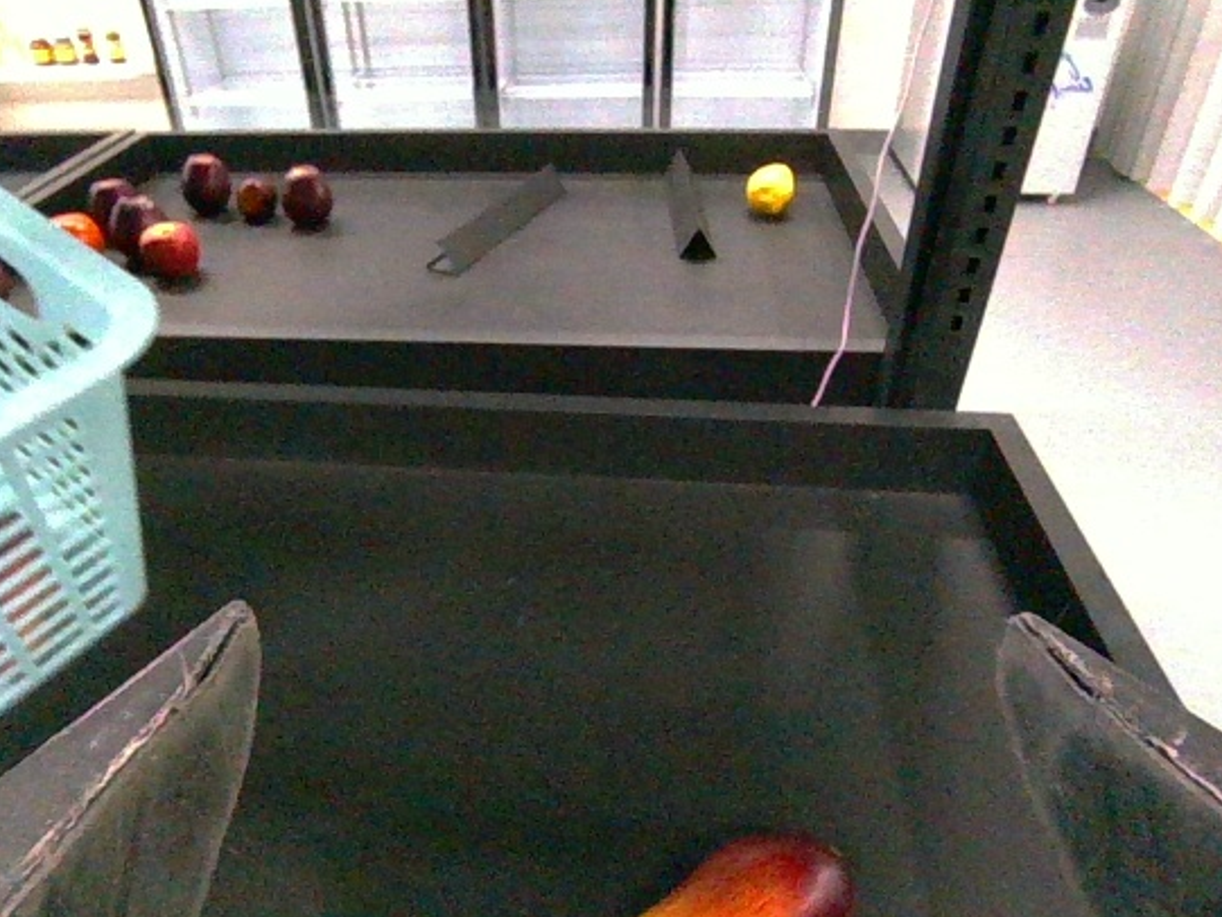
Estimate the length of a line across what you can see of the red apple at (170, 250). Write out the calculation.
Physical size ≈ 7.1 cm
Edges: (141, 250), (199, 250)
Size in the image = 199 − 141 = 58 px
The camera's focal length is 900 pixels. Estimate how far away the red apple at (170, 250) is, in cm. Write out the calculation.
Depth = focal length × physical size ÷ size in the image = 900 × 7.1 ÷ 58 = 110.2 cm
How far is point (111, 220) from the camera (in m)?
1.211
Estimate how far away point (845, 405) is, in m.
0.876
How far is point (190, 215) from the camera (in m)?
1.383
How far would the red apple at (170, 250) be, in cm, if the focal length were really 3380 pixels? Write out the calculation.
Depth = focal length × physical size ÷ size in the image = 3380 × 7.1 ÷ 58 = 413.8 cm
